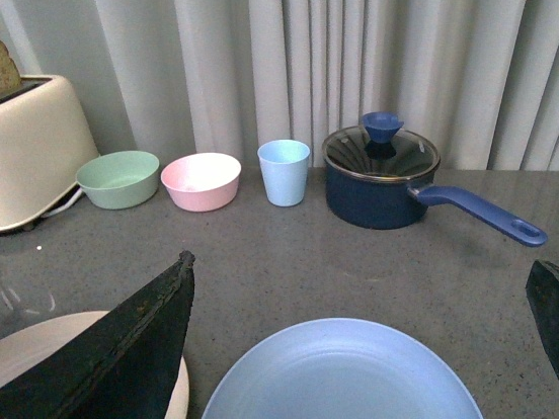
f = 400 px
The TCP, moving up or down in the tool frame to center on the white plate at (27, 347), needs to go 250 millimeters down.
The left-right offset of the white plate at (27, 347) with respect to the end effector is 284 millimeters to the left.
The fingertips would draw level with the white plate at (27, 347) after a forward move of 167 millimeters.
